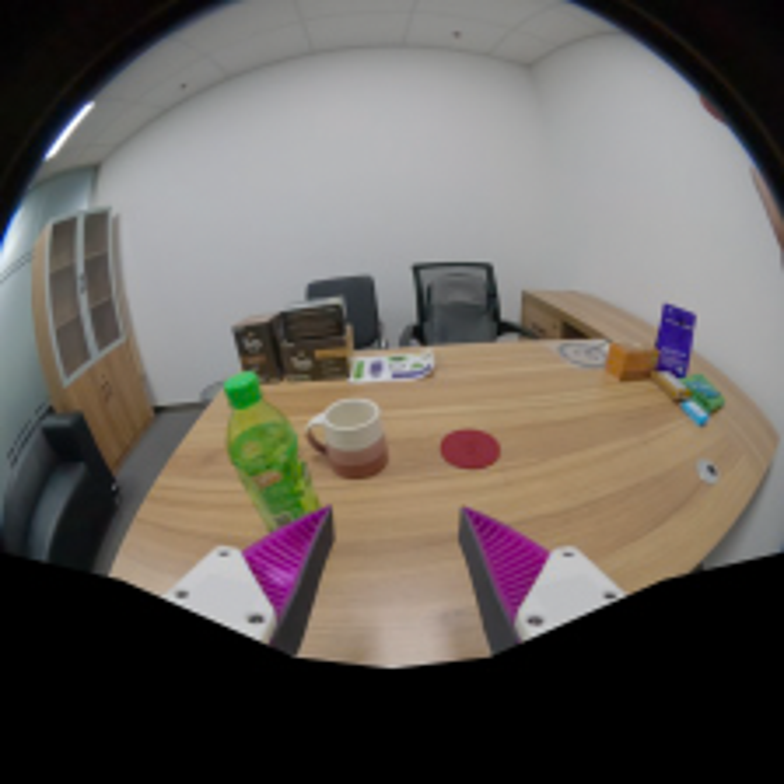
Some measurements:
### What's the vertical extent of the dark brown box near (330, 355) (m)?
0.083

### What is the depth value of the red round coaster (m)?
0.426

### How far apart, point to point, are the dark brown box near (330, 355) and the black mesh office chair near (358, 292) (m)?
0.977

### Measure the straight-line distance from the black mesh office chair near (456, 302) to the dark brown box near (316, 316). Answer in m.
0.886

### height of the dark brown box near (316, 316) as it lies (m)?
0.170

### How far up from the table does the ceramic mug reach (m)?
0.079

